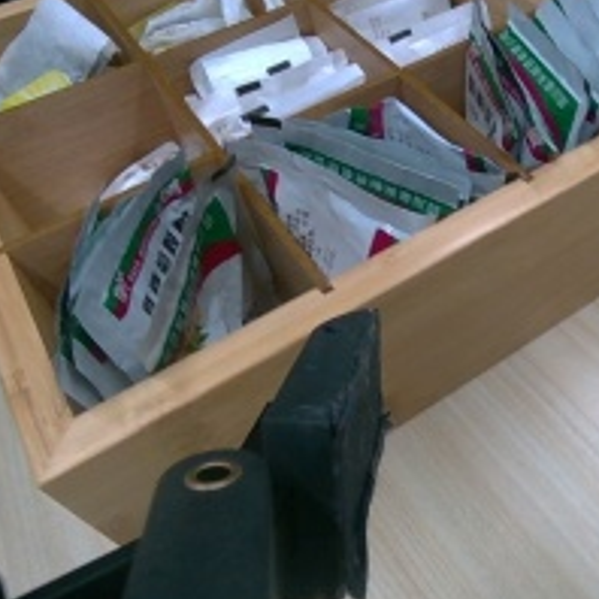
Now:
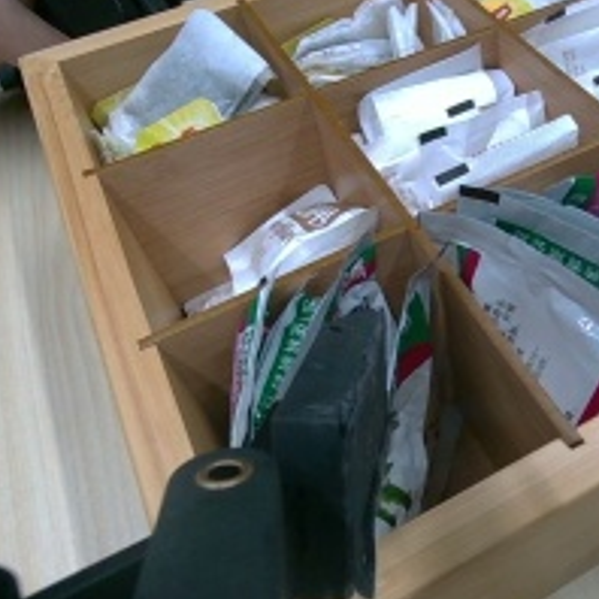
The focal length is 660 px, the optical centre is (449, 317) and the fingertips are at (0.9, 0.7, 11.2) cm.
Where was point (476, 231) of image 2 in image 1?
[270, 153]
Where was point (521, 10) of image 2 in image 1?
out of view
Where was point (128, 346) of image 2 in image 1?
out of view
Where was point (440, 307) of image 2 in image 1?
[246, 214]
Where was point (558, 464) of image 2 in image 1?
[313, 304]
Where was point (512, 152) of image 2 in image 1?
[307, 95]
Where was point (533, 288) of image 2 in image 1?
[317, 194]
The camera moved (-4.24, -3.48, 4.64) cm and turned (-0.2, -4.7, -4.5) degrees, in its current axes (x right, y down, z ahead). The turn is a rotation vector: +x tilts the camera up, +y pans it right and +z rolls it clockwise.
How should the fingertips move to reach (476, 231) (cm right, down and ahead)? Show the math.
Match in image 1: (270, 153)
Lens distortion: small
Corrected for the turn = (270, 153) rotated by (0.2, 4.7, 4.5) degrees = (340, 142)
Disparity in x = 340 - 476 = -136 px
Pixels from centre = 340 - 449 = -109 px
Depth = (focal length * move right - pixels from centre * move ahead) / disparity = (660 * (-4.24) - (-109) * 4.64) / (-136) = (-2798.4 - (-505.76)) / (-136) = -2292.64 / (-136) = 16.9 cm
Right of the camera = (x - centre x) * depth / focal length = (476 - 449) * 16.9 / 660 = 0.7 cm
Down from the camera = (y - centre y) * depth / focal length = (231 - 317) * 16.9 / 660 = -2.2 cm
Offset = (right, down, depth) - fingertips = (0.7, -2.2, 16.9) - (0.9, 0.7, 11.2) = (-0.2, -2.9, 5.7) cm
Would the fingertips close on that exact spot? no
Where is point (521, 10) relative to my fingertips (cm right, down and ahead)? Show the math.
Match in image 1: out of view, so can't triangulate
Estimated depth: about 25.2 cm
Right of the camera = (x - centre x) * depth / focal length = (521 - 449) * 25.2 / 660 = 2.7 cm
Down from the camera = (y - centre y) * depth / focal length = (10 - 317) * 25.2 / 660 = -11.7 cm
Offset = (right, down, depth) - fingertips = (2.7, -11.7, 25.2) - (0.9, 0.7, 11.2) = (1.8, -12.4, 14.0) cm
Would the fingertips close on that exact spot? no
